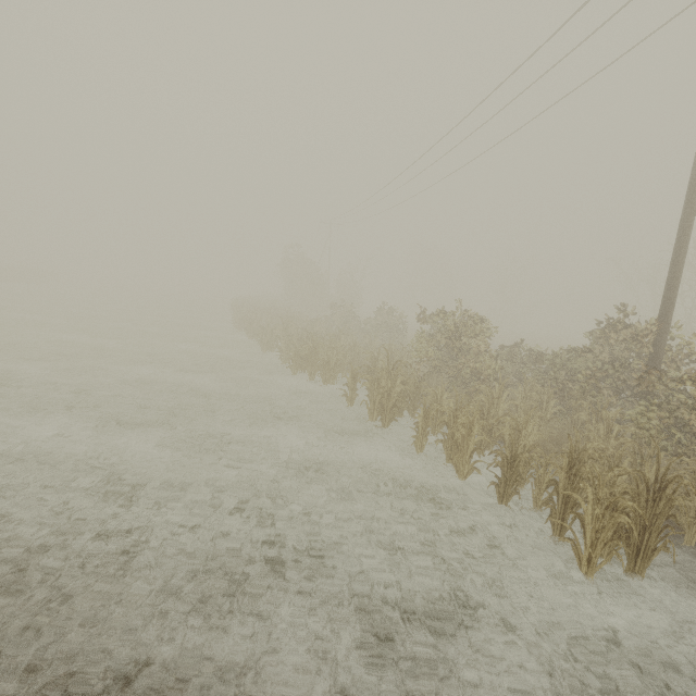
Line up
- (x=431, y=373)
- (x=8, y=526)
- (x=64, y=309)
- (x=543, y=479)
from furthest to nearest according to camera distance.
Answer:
(x=64, y=309), (x=431, y=373), (x=543, y=479), (x=8, y=526)

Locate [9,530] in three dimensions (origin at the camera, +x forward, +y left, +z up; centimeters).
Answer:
(459, 447, -240)

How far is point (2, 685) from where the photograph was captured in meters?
2.93

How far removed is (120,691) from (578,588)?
547cm

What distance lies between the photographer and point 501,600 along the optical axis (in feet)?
14.7

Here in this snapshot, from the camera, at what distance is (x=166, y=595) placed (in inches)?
155

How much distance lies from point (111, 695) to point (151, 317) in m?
28.9

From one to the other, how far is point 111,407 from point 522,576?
9.66m

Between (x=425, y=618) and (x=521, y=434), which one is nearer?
(x=425, y=618)

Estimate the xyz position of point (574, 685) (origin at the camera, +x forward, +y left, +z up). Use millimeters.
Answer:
(3531, -2301, -3426)

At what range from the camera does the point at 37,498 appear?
17.2ft

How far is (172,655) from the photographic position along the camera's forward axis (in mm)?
3328

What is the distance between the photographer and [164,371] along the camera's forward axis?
1288 cm

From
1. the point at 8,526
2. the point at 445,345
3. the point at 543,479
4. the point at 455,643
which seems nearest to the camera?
the point at 455,643

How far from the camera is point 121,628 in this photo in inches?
139

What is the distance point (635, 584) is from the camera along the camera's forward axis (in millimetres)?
4980

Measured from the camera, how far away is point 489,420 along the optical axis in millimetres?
8008

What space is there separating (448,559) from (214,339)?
61.0ft

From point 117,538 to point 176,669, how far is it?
2.13 m

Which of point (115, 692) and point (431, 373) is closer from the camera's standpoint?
point (115, 692)

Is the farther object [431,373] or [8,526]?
[431,373]
